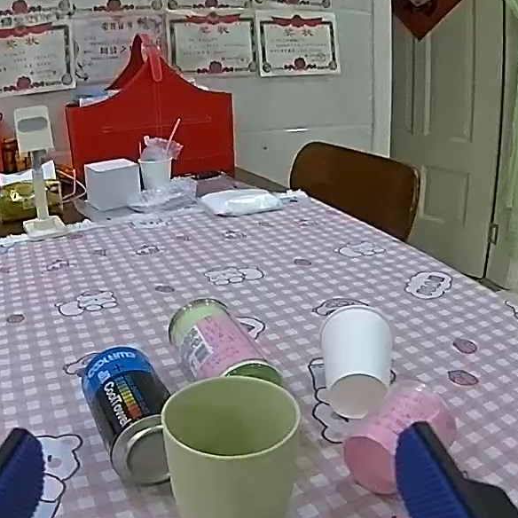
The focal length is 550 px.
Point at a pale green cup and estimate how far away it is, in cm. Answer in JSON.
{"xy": [229, 430], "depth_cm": 34.9}
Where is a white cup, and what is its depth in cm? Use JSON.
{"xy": [357, 338], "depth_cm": 46.8}
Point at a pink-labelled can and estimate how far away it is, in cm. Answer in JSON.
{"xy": [214, 346], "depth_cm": 45.8}
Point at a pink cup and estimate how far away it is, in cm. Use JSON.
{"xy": [372, 442], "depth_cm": 35.6}
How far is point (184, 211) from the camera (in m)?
1.056
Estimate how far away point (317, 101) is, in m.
1.655
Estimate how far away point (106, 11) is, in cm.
132.6
